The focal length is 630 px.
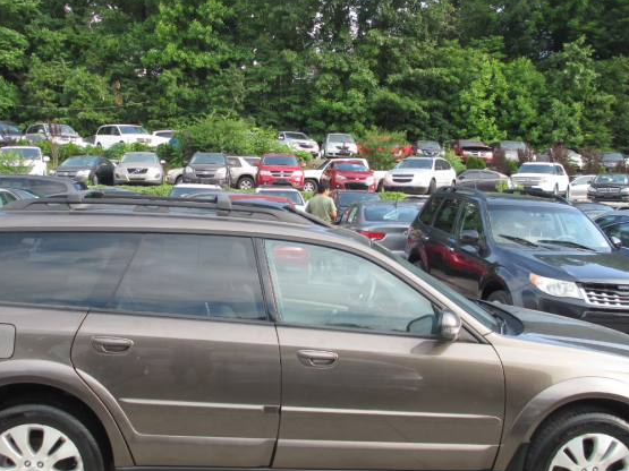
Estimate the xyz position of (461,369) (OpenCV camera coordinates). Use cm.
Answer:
(77, 70, 345)

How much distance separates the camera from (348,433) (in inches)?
133

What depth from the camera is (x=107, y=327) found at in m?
3.25

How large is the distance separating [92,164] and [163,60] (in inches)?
693

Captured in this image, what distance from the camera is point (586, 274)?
22.3 feet

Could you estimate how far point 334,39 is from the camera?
40.9m

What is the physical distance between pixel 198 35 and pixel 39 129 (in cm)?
1177

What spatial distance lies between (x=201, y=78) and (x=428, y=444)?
1606 inches

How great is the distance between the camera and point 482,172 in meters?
30.1

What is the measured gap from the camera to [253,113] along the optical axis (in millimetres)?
41741

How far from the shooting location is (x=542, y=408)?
11.4 feet

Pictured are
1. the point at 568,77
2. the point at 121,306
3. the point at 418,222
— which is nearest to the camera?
the point at 121,306

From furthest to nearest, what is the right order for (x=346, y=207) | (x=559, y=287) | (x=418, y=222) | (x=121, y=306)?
(x=346, y=207) → (x=418, y=222) → (x=559, y=287) → (x=121, y=306)

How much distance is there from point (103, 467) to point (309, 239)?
1.62 metres

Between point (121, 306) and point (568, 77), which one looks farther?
point (568, 77)

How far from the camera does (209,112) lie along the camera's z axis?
4023 cm

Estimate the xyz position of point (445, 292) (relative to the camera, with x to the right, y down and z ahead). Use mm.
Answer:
(752, 325, 3724)

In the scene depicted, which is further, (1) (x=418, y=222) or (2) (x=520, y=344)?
(1) (x=418, y=222)

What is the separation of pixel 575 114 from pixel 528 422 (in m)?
41.9

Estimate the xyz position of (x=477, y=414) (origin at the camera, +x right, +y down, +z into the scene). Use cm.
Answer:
(85, 94, 346)

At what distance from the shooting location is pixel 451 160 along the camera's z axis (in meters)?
34.0

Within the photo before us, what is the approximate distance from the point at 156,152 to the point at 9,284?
30.4m

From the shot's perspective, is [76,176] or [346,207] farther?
[76,176]
